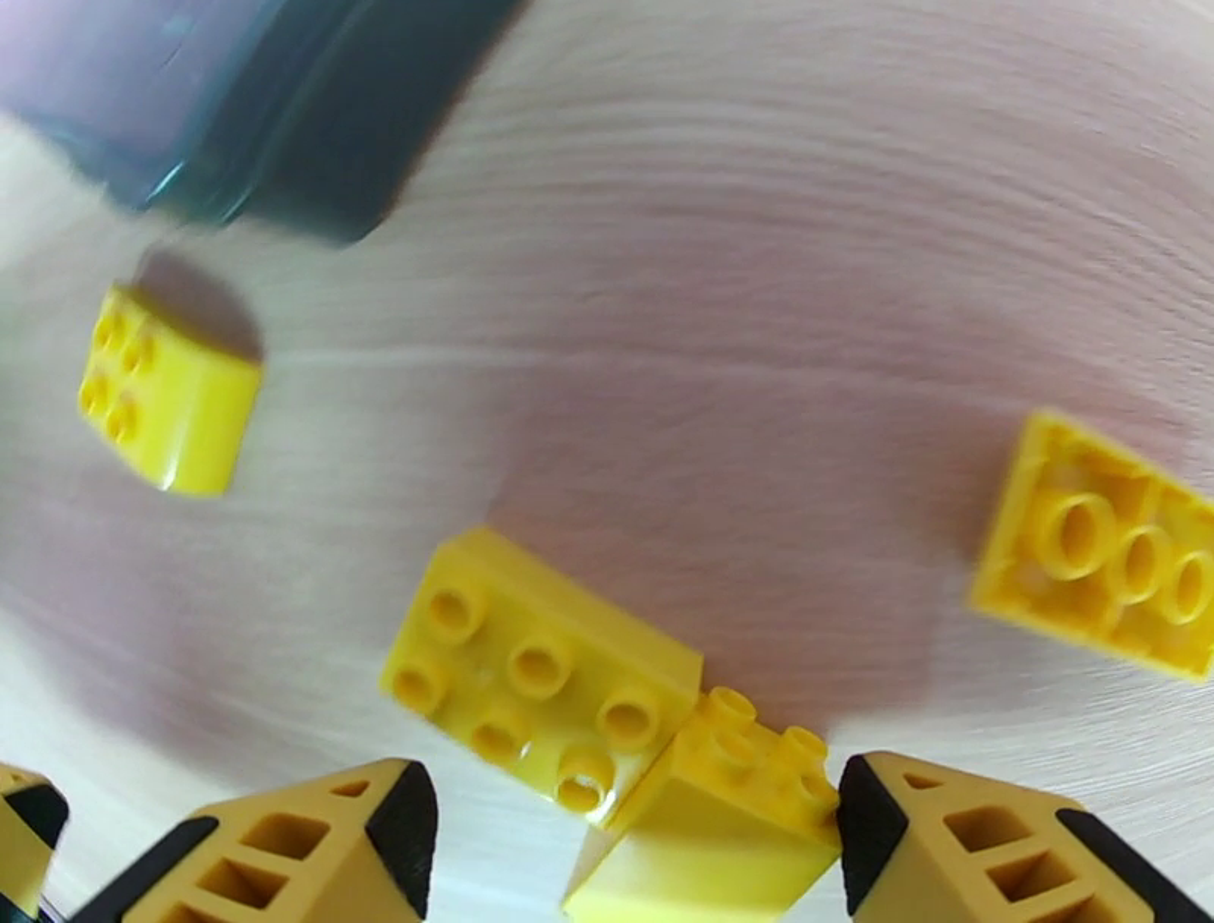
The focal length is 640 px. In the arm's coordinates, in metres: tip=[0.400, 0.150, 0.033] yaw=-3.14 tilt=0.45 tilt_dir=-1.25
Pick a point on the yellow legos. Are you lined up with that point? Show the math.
Yellow legos: pixel (539, 682)
Spot straight below the gripper: (641, 795)
Offset right in the picture: about -0.017 m
Offset up in the picture: about 0.016 m
Picture right, in the arm's axes = (cos(yaw), sin(yaw)) = (cos(-3.14), sin(-3.14)) = (-1.000, -0.002)
Picture up, in the arm's axes = (-sin(yaw), cos(yaw)) = (0.002, -1.000)
Move = offset right * picture right + offset up * picture up = -0.017 * (-1.000, -0.002) + 0.016 * (0.002, -1.000) = (0.017, -0.016) m
New position = tip + move = (0.400, 0.150) + (0.017, -0.016) = (0.417, 0.134) m
Distance to move = sqrt(0.017^2 + (-0.016)^2) = 0.023 m
Lined up (within 0.02 m)? 0.023 >= 0.02, so no
